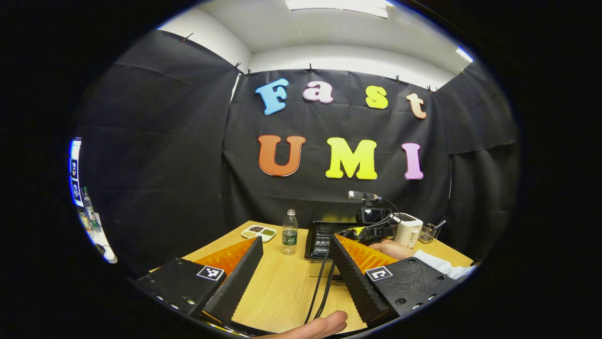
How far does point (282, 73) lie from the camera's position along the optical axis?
1.039 m

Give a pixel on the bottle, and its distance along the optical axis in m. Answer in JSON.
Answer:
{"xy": [289, 233], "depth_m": 0.539}

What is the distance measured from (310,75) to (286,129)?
61.0 cm

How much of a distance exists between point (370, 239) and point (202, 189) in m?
0.930

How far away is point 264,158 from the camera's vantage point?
39.90 inches

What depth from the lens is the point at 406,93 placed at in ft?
2.917

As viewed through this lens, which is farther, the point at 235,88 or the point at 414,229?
the point at 235,88

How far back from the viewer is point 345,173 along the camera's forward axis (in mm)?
942

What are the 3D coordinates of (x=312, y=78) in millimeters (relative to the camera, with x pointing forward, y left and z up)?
(1013, -109, 883)

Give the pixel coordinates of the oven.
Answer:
[324,238]

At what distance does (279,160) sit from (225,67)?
39.52 inches

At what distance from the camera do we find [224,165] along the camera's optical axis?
1012 millimetres

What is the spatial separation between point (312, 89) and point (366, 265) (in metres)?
1.243

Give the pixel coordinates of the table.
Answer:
(282, 292)

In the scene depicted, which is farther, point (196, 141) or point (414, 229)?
point (196, 141)

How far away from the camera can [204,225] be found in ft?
2.597

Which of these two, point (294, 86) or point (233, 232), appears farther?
point (294, 86)

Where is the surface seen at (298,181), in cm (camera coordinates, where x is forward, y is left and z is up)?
(97.6, 0.3, -6.9)

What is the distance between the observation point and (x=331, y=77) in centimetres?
99.6

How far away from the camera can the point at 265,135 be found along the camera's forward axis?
1032 mm
